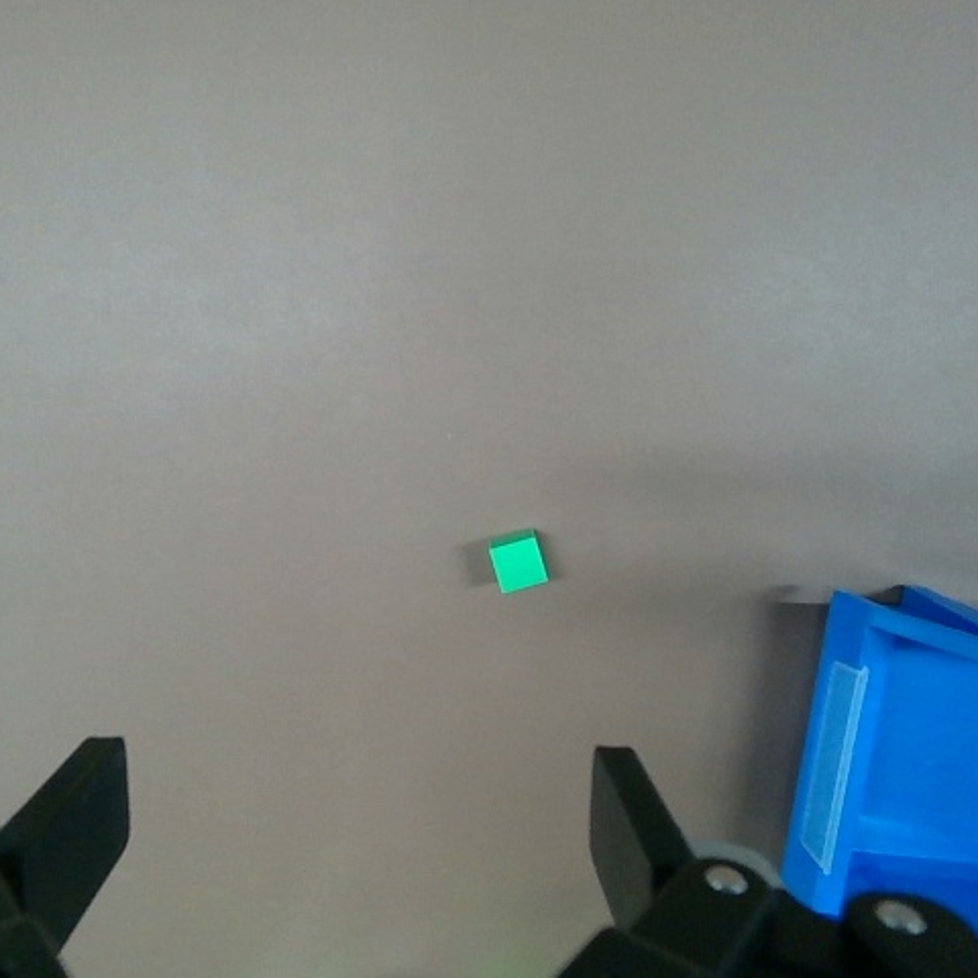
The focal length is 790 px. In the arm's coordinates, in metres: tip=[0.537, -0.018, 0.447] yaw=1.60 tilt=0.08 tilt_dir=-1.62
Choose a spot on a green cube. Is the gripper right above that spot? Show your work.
Green cube: pixel (514, 555)
Going straight down, the gripper lands at: (444, 531)
Error right in the picture ≈ 0.052 m
Error up in the picture ≈ -0.014 m
Picture right, in the arm's axes = (cos(yaw), sin(yaw)) = (cos(1.60), sin(1.60)) = (-0.029, 1.000)
Picture up, in the arm's axes = (-sin(yaw), cos(yaw)) = (-1.000, -0.029)
Move = error right * picture right + error up * picture up = 0.052 * (-0.029, 1.000) + (-0.014) * (-1.000, -0.029) = (0.012, 0.052) m
Target = tip + move = (0.537, -0.018) + (0.012, 0.052) = (0.549, 0.034) m
Length of the move = sqrt(0.012^2 + 0.052^2) = 0.053 m
Lined up (within 0.02 m)? 0.053 >= 0.02, so no
